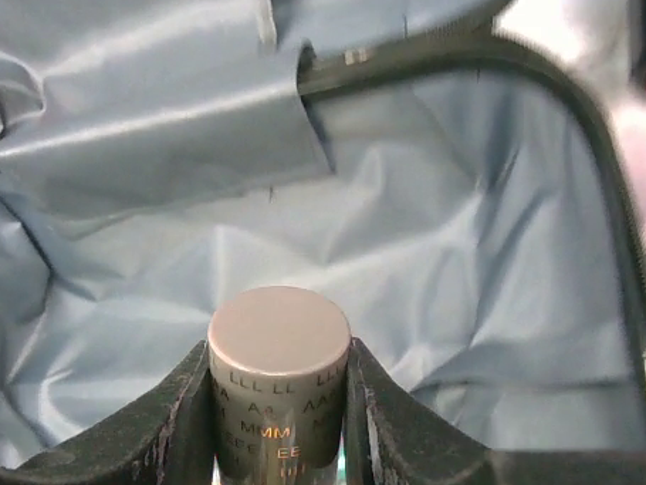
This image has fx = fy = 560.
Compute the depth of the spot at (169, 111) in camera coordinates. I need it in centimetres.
28.6 cm.
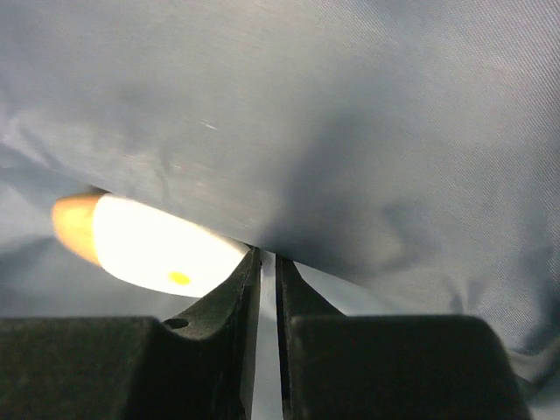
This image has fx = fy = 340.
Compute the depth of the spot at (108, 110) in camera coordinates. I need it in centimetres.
12.9 cm.
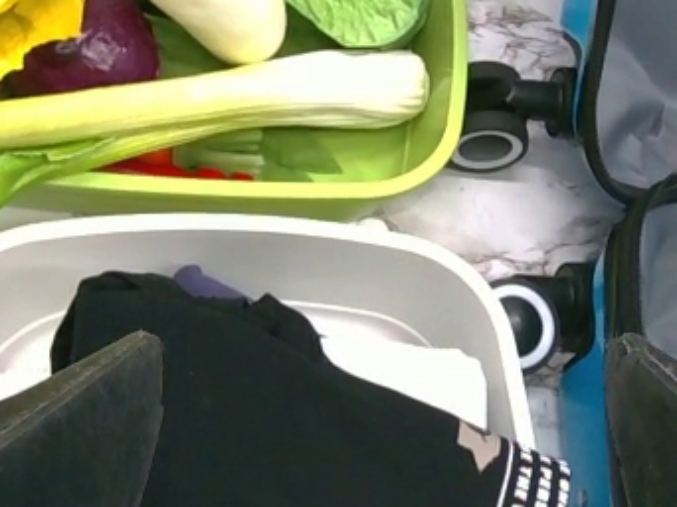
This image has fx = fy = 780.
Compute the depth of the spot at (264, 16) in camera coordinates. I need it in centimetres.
40.7 cm.
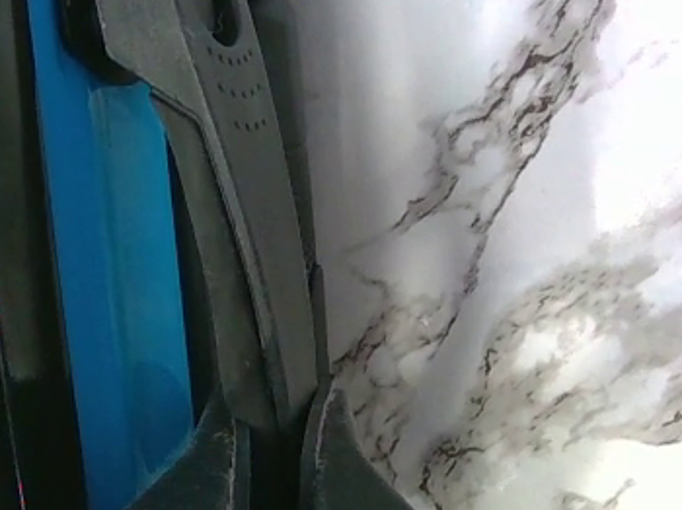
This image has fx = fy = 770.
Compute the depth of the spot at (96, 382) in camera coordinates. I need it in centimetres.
12.4 cm.
